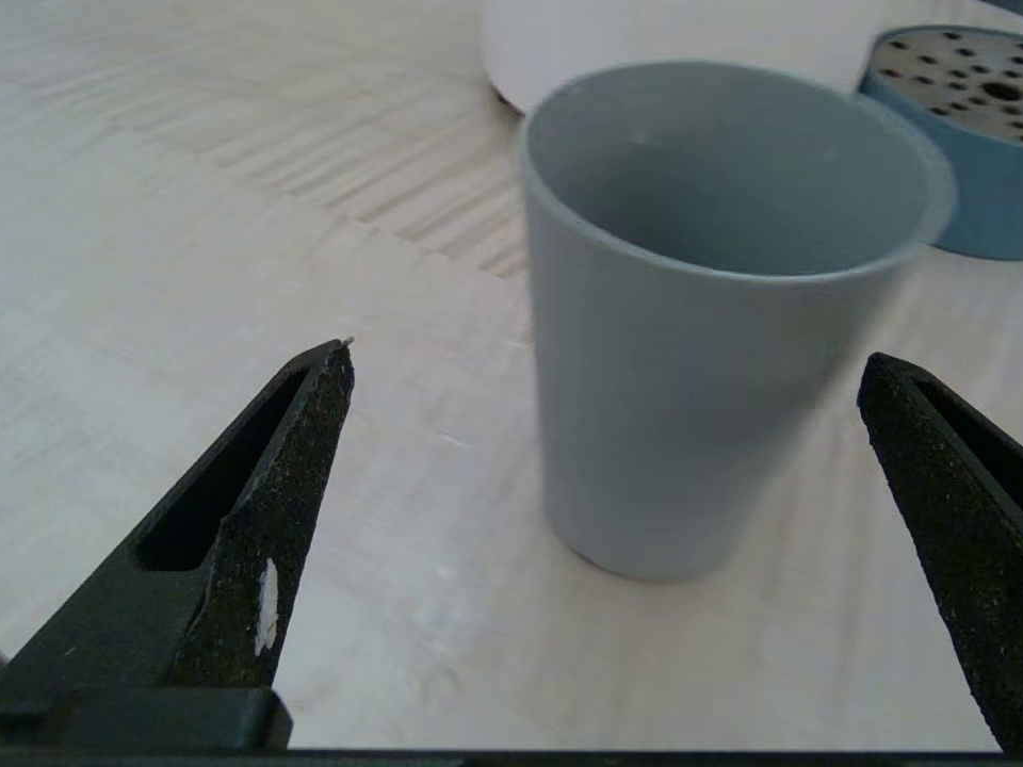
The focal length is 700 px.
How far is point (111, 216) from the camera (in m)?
0.32
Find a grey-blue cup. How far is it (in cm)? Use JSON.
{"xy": [702, 321], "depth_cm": 11.5}
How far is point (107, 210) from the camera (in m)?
0.33
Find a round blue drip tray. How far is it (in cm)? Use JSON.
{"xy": [1017, 140], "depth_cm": 27.9}
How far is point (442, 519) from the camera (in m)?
0.21
